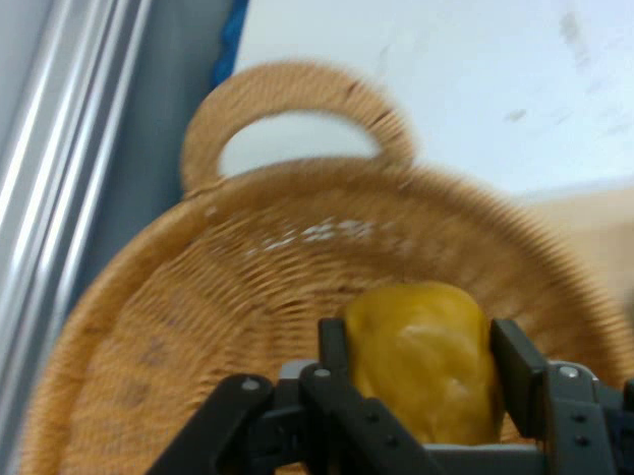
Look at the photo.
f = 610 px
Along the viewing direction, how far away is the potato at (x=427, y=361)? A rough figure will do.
About 158 mm.
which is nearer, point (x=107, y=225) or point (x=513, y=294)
Point (x=513, y=294).
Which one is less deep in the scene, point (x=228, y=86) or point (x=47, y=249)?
Point (x=228, y=86).
